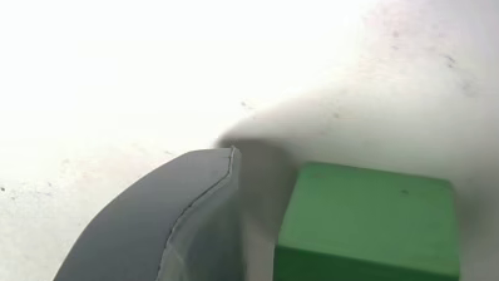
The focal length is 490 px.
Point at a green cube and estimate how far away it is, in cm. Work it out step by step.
Location: (367, 242)
Endpoints: (276, 249), (458, 276)
Size in the image = sqrt((458 - 276)^2 + (276 - 249)^2) = 184 px
Real size: about 3.9 cm
Distance from the camera = focal length * real size / size in the image = 490 * 3.9 / 184 = 10.4 cm
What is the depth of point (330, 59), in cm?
12.3
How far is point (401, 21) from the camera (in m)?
0.114
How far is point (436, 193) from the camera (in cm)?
12.7
